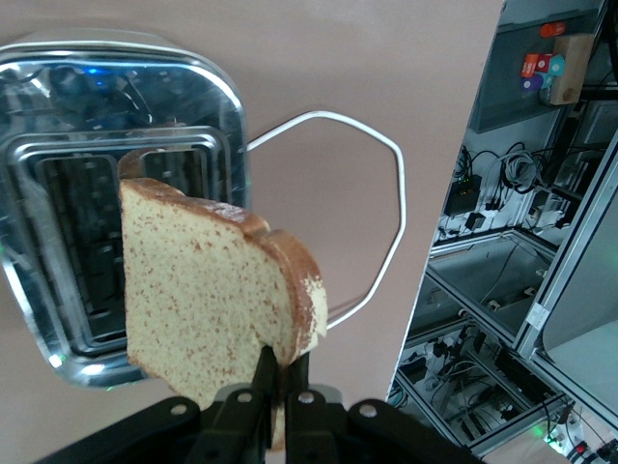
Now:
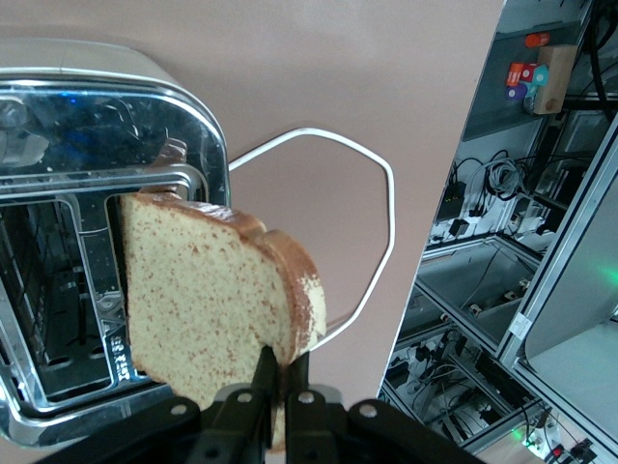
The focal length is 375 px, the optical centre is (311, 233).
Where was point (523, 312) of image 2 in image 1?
[540, 302]
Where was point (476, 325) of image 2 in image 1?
[495, 318]
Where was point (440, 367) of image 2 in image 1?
[459, 364]
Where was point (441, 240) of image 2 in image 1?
[457, 234]
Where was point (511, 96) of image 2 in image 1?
[526, 87]
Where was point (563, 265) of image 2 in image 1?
[579, 254]
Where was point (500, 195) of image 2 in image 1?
[517, 188]
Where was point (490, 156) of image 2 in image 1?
[505, 148]
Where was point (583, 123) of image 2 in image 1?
[603, 113]
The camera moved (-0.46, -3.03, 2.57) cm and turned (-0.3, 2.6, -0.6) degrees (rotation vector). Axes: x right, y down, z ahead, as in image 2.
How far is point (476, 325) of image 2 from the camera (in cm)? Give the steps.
Same point in image 1: (495, 318)
Lens distortion: small
Corrected for the turn = (495, 318) rotated by (0.3, -2.6, 0.6) degrees = (473, 316)
Disparity in y = 316 - 325 = -9 px, too small to triangulate
Depth ≈ 149.6 cm
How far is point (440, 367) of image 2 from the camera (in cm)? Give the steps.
Same point in image 1: (459, 364)
Lens distortion: small
Corrected for the turn = (459, 364) rotated by (0.3, -2.6, 0.6) degrees = (438, 361)
Disparity in y = 361 - 367 = -6 px, too small to triangulate
Depth ≈ 246.8 cm
